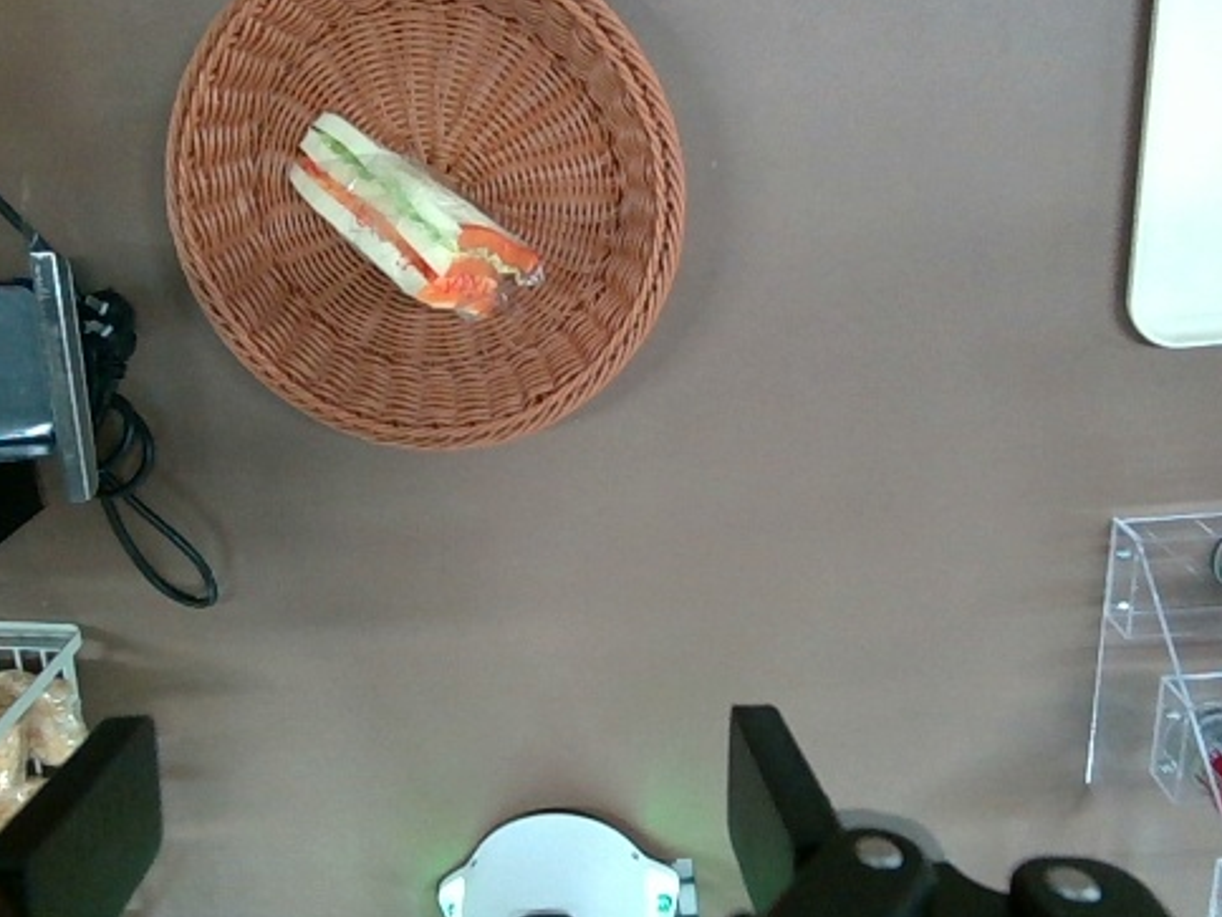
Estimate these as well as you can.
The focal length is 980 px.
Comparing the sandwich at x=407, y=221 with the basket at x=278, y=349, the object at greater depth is the basket.
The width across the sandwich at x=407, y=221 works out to 53 millimetres.
